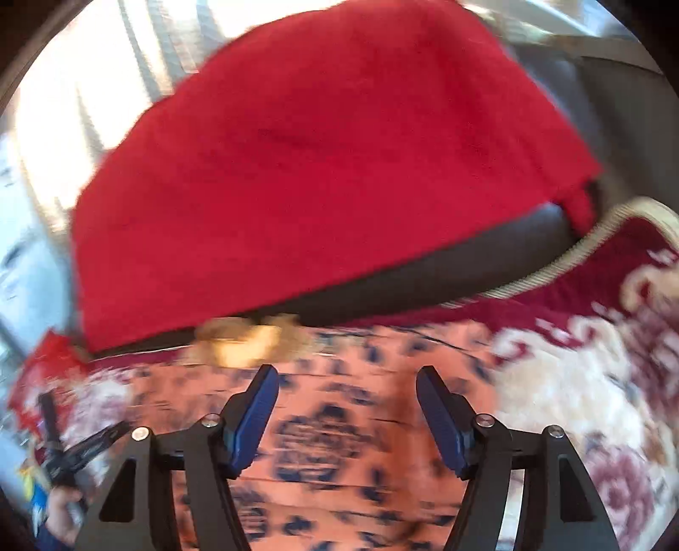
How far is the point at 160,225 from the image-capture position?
1.132ft

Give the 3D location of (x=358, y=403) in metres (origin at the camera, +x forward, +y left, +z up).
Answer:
(0.198, -0.011, -0.083)

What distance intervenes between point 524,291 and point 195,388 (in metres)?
0.381

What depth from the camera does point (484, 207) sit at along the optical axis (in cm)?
24.4

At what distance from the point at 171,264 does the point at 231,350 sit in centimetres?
19.9

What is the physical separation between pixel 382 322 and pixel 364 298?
37 mm

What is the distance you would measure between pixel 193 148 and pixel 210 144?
0.040 meters

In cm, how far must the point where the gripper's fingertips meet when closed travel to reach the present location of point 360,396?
8.4

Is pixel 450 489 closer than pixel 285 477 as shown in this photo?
Yes

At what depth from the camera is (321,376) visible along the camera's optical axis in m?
0.224

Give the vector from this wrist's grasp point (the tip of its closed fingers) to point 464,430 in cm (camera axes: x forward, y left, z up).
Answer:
(-6.0, -3.6, -0.5)

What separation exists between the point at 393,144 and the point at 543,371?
273 millimetres

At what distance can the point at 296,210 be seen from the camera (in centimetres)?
29.0

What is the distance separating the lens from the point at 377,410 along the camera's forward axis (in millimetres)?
189

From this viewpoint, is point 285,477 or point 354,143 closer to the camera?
point 285,477

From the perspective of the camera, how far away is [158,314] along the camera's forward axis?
368mm

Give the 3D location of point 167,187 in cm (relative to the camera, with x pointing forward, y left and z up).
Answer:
(33.4, 29.5, 18.6)

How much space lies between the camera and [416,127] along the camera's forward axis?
0.807 feet

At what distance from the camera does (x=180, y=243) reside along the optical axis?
1.106 feet

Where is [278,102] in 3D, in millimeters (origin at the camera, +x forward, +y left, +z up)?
(274, 90, 268)

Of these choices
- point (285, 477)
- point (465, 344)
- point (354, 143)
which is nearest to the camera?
point (285, 477)

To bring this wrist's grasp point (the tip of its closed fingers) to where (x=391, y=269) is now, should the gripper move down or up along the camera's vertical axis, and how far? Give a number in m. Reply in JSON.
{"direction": "up", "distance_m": 0.068}

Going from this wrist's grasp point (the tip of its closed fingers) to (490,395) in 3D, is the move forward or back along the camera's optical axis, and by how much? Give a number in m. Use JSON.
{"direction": "forward", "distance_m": 0.039}

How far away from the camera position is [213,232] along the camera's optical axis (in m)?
0.320

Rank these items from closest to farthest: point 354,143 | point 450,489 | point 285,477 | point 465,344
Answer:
point 450,489
point 285,477
point 465,344
point 354,143

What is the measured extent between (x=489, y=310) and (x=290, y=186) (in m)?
0.261

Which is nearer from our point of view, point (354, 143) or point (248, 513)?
point (248, 513)
